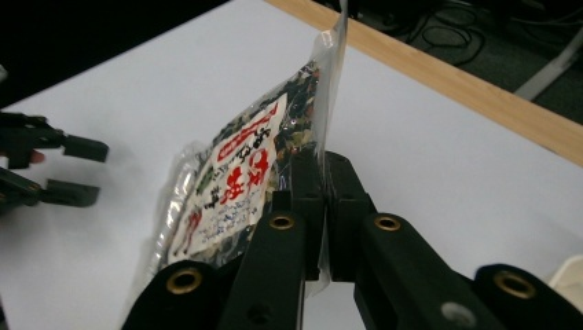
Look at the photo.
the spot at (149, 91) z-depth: 42.1cm
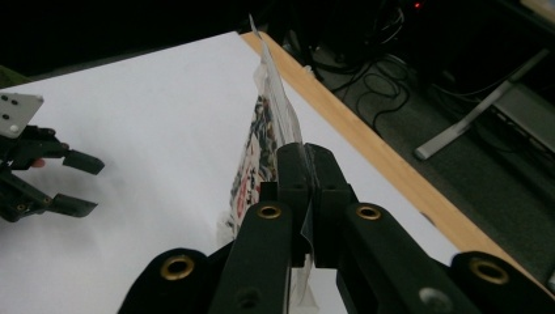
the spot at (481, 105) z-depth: 142.6cm
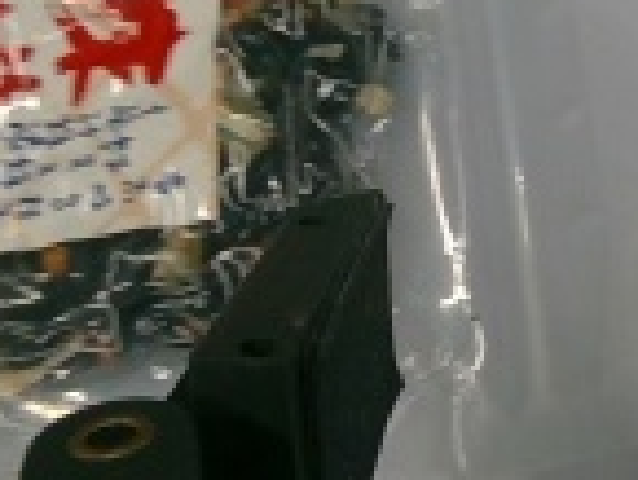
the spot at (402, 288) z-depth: 15.6cm
